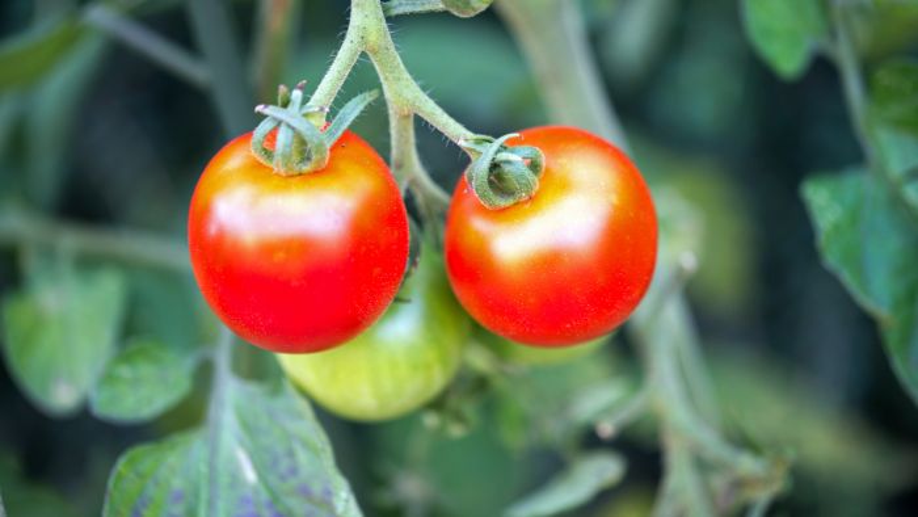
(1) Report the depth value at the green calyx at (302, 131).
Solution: 23.8 cm
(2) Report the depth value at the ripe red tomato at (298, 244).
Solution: 24.0 cm
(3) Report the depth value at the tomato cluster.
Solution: 24.4 cm
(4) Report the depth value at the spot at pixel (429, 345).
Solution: 29.3 cm
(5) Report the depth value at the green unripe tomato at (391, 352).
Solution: 29.2 cm
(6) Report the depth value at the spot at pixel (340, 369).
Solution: 29.3 cm
